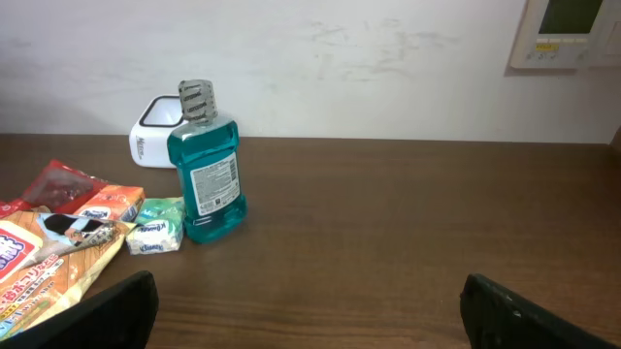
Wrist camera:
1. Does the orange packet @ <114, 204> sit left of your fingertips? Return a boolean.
true
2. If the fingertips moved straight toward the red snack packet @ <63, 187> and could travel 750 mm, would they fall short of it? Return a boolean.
false
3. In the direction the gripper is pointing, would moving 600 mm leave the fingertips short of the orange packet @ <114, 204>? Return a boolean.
false
